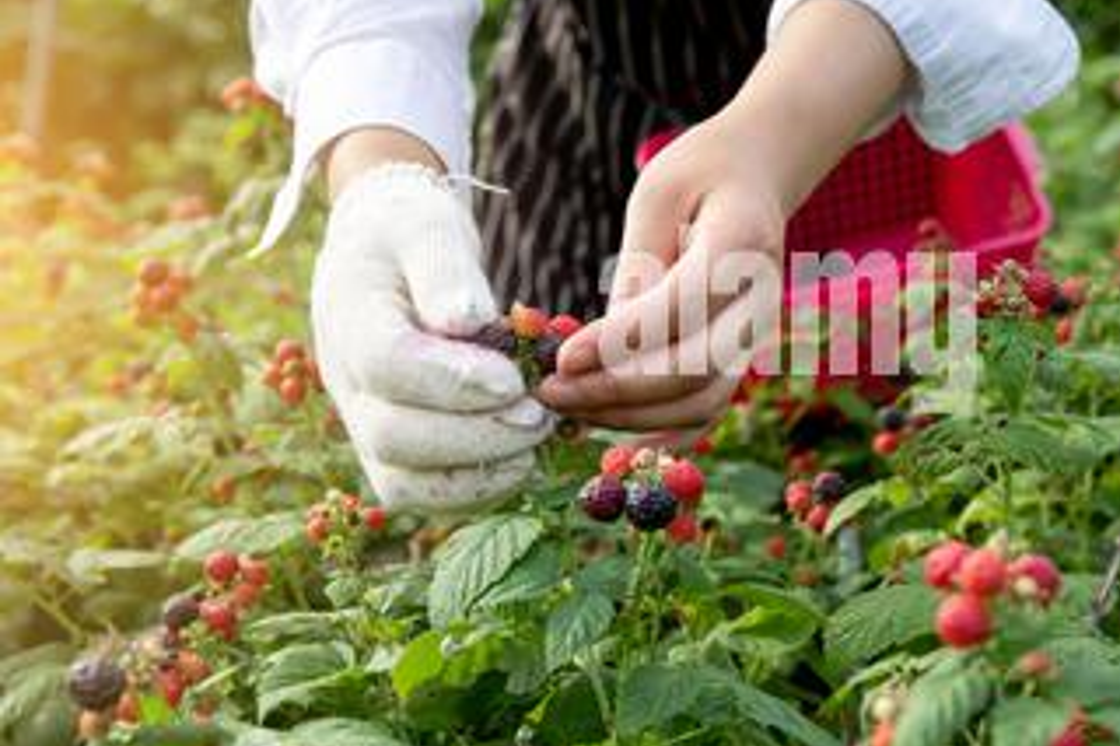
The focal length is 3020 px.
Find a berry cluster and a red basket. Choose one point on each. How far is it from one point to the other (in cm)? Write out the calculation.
Berry cluster: pixel (169, 646), depth ≈ 138.3 cm
Red basket: pixel (911, 211), depth ≈ 202.7 cm
Offset in the image plane ≈ 43.3 cm
Depth offset = 202.7 − 138.3 = 64.4 cm
Total distance = √(offset in the image plane² + depth offset²) = √(43.3² + 64.4²) = 77.6 cm
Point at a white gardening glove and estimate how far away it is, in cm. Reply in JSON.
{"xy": [418, 344], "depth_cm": 126.4}
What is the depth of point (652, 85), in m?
1.998
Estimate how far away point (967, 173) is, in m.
2.002
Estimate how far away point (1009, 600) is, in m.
1.028
